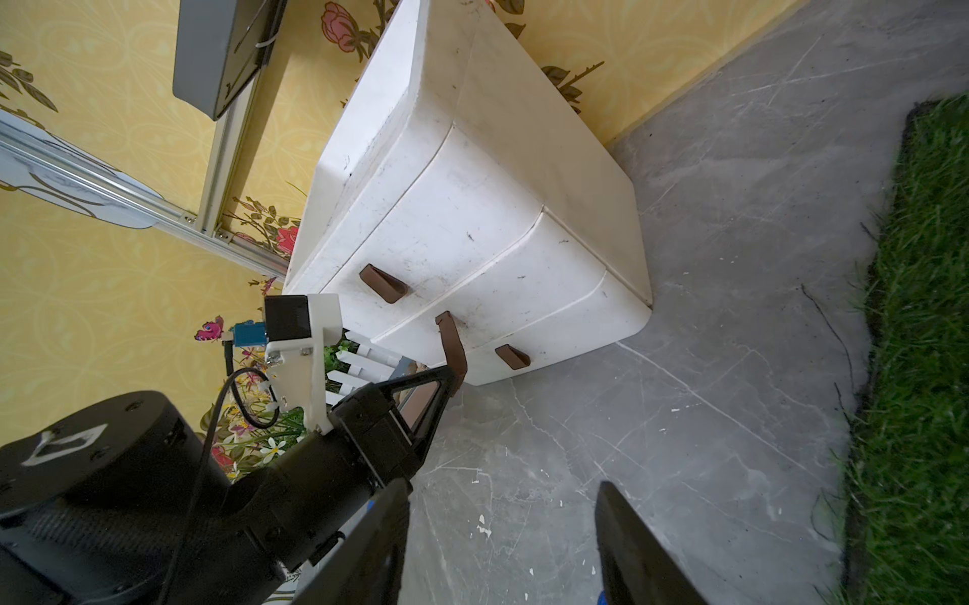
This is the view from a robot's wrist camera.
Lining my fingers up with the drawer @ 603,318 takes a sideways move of 9.6 cm right.
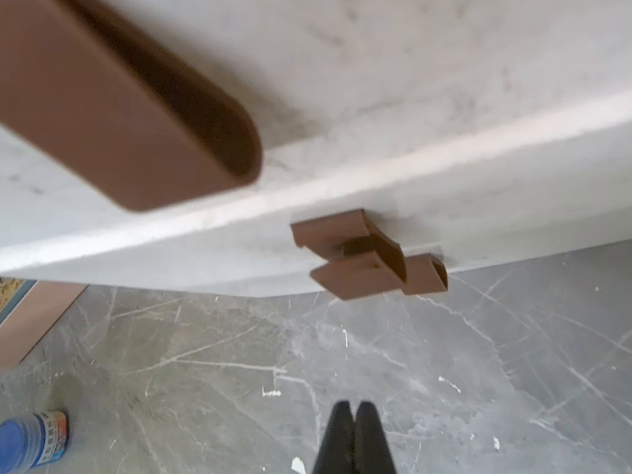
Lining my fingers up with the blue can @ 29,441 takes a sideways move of 20.1 cm left.
